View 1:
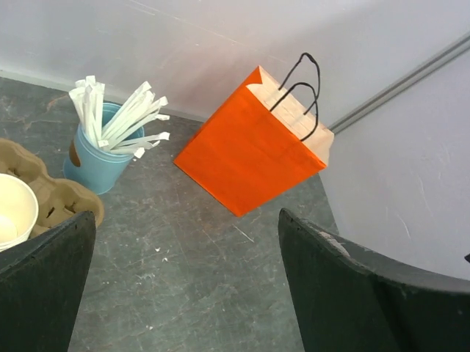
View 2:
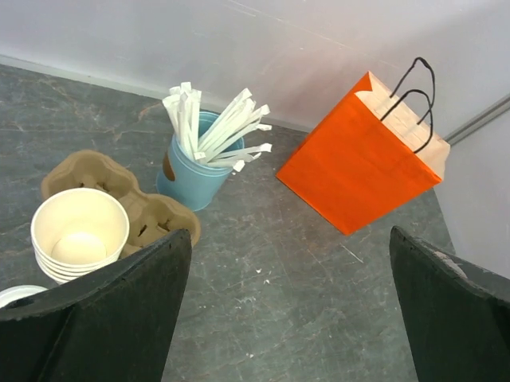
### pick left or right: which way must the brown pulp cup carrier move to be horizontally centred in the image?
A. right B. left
A

